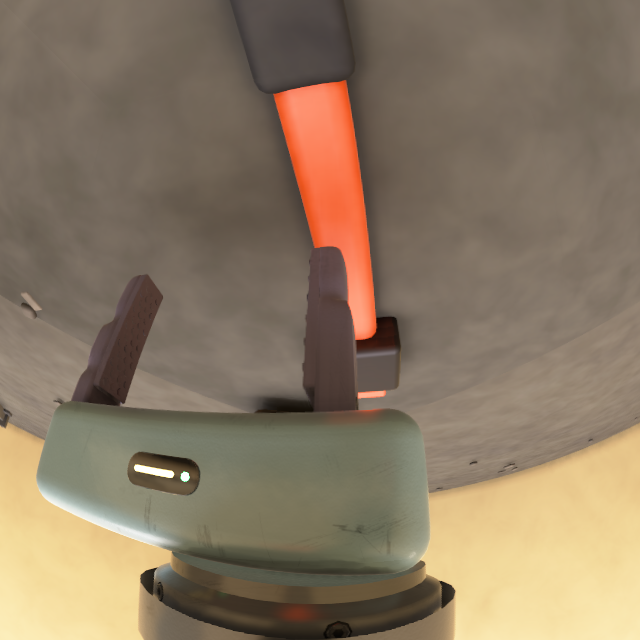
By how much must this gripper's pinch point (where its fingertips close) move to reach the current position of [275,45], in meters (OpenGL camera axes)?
(-0.011, 0.061, 0.050)

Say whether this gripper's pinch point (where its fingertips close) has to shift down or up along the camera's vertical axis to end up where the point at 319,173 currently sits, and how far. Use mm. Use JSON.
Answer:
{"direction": "up", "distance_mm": 34}

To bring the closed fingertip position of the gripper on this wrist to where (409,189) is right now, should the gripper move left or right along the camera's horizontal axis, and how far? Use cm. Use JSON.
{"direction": "right", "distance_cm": 4.3}

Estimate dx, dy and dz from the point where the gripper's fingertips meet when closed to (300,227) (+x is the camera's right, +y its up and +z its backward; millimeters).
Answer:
(-7, 24, -30)

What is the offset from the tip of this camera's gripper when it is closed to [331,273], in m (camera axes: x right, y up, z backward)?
(0.006, -0.006, 0.017)

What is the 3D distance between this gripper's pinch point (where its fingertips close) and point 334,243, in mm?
24

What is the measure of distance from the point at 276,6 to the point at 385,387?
22.6cm

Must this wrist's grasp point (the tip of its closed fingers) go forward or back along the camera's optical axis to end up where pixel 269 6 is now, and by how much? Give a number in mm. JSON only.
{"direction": "back", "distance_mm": 61}

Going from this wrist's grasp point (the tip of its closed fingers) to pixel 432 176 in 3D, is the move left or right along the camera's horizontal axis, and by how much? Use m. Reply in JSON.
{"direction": "right", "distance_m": 0.052}

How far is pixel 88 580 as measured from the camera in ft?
2.685

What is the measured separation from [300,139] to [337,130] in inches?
0.53

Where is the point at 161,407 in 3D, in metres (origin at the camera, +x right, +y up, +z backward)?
(-0.219, -0.121, -0.381)

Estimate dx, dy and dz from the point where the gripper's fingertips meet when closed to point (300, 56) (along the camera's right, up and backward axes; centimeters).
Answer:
(-0.3, 5.8, 4.7)

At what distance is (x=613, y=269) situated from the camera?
0.495 ft

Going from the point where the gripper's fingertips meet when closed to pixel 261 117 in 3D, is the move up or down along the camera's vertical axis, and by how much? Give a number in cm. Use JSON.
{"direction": "up", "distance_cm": 5.9}

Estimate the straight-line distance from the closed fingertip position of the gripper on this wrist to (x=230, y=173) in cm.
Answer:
5.7

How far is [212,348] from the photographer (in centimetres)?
23.7

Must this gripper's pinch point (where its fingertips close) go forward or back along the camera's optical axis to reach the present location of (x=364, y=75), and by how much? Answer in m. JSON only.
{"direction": "back", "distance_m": 0.028}

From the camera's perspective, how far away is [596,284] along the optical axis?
0.164 meters

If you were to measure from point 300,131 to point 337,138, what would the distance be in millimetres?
13
